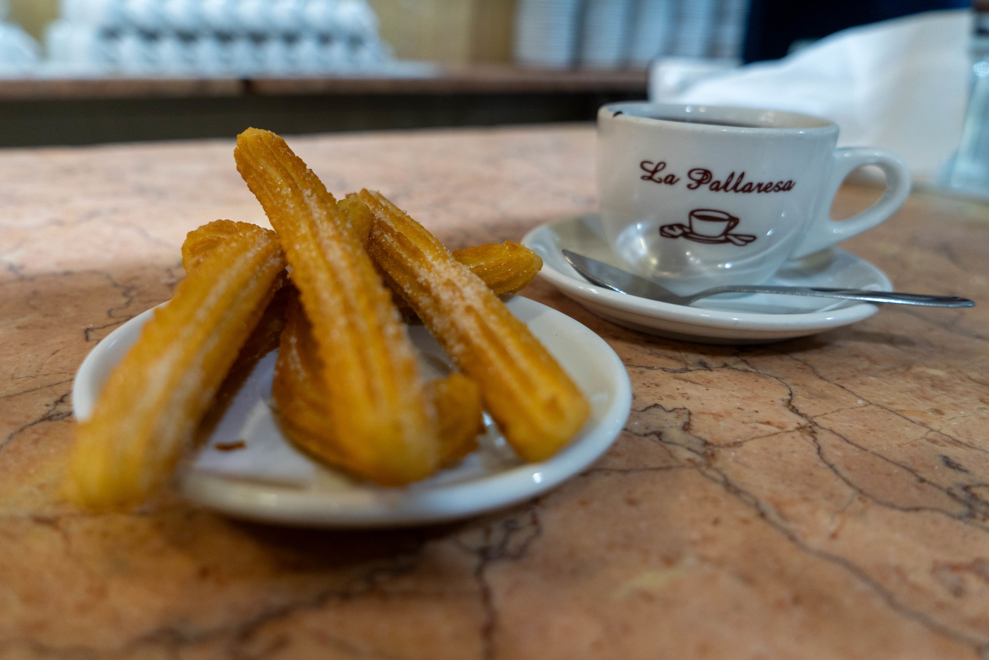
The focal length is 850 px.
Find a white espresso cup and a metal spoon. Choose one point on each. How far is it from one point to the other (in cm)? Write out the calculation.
White espresso cup: pixel (725, 191), depth ≈ 29.4 cm
Metal spoon: pixel (661, 294), depth ≈ 29.5 cm
Gap in the image plane ≈ 4.2 cm
Depth gap = 29.5 - 29.4 = 0.1 cm
Straight-line distance = sqrt(gap in the image plane^2 + depth gap^2) = sqrt(4.2^2 + 0.1^2) = 4.2 cm
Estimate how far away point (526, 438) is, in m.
0.195
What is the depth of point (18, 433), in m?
0.226
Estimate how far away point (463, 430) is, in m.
0.200
